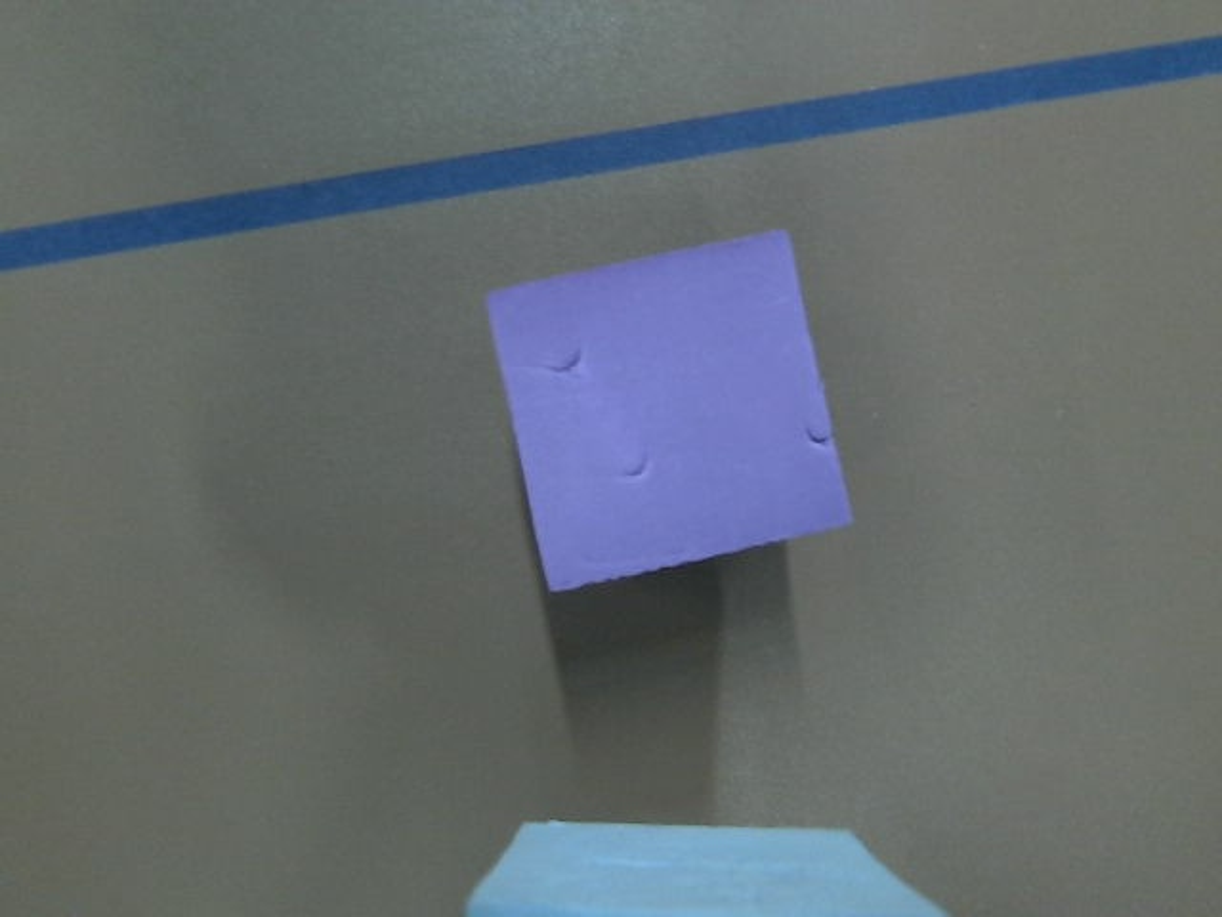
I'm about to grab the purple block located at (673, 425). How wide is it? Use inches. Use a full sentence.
The estimated width of the purple block located at (673, 425) is 2.4 inches.

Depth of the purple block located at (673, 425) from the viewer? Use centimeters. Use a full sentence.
Looking through the camera, the purple block located at (673, 425) is about 17.3 centimeters away.

